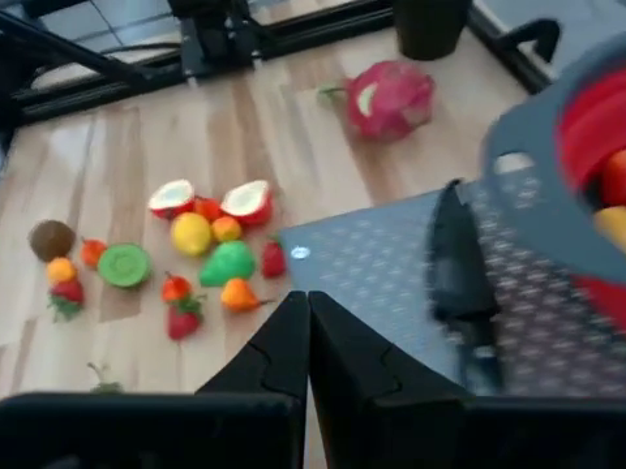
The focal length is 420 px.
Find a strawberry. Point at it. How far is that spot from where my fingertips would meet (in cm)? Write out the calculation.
Where the fingertips would meet: at (308, 307), depth ≈ 10.9 cm
Strawberry: at (65, 292), depth ≈ 43.8 cm
Forward = object depth - fingertip depth = 43.8 - 10.9 = 32.9 cm
Right of the fingertips ≈ -22.0 cm
Down from the fingertips ≈ 4.1 cm
Straight-line distance = √(forward² + right² + down²) = √(32.9² + (-22.0)² + 4.1²) = 39.8 cm
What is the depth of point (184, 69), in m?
0.655
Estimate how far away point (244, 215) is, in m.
0.450
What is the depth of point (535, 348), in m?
0.210
